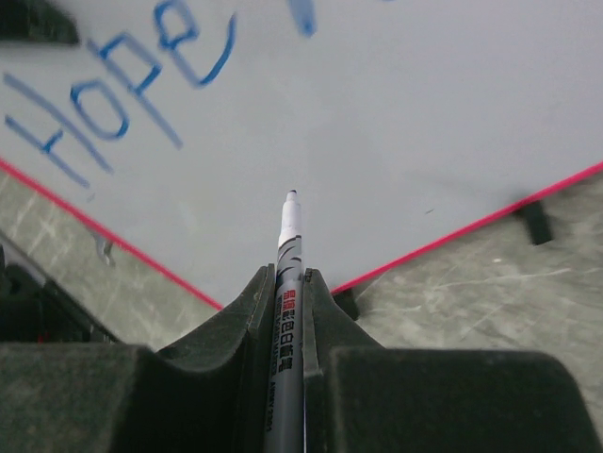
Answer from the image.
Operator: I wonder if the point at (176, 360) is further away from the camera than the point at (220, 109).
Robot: no
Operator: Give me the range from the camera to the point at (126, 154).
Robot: 24.1 cm
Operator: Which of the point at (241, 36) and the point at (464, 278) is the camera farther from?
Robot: the point at (464, 278)
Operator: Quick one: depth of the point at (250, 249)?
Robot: 29.8 cm
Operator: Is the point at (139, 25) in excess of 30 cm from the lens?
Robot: no
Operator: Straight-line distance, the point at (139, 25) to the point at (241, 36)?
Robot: 4.8 cm
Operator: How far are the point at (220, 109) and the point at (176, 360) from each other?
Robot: 18.1 cm
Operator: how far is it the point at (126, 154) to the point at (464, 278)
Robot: 24.9 cm
